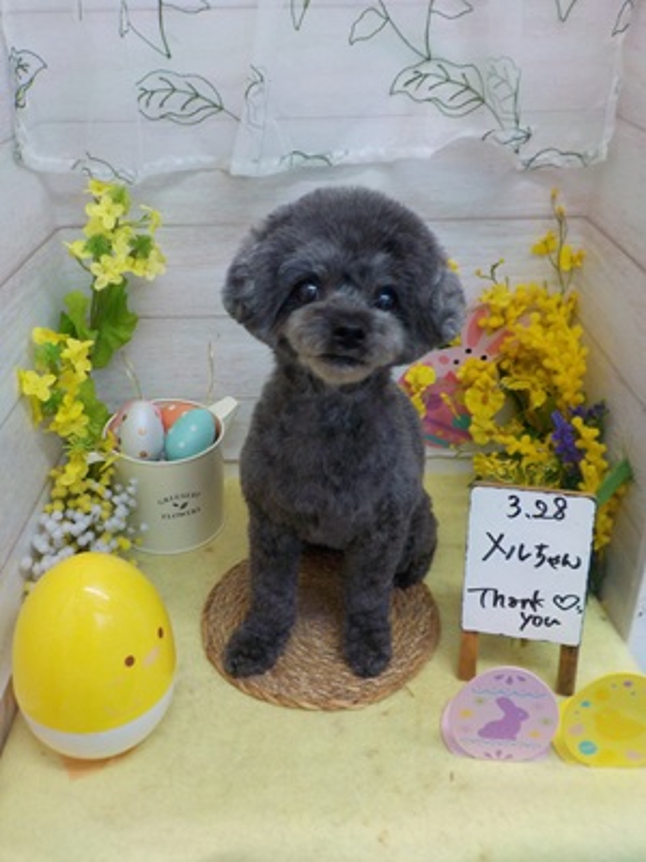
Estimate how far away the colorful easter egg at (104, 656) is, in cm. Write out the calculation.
Edge pixels: (93, 551), (93, 759)
Actual size ~ 16.2 cm
Size in pixels = 759 - 551 = 208 px
Focal length ~ 750 px
Distance = focal length * actual size / size in pixels = 750 * 16.2 / 208 = 58.4 cm
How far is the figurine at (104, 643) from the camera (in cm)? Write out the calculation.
Edge pixels: (93, 552), (93, 759)
Actual size ~ 16.1 cm
Size in pixels = 759 - 552 = 207 px
Distance = focal length * actual size / size in pixels = 750 * 16.1 / 207 = 58.3 cm
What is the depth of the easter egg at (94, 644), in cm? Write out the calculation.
Edge pixels: (94, 552), (94, 760)
Actual size ~ 16.2 cm
Size in pixels = 760 - 552 = 208 px
Distance = focal length * actual size / size in pixels = 750 * 16.2 / 208 = 58.4 cm
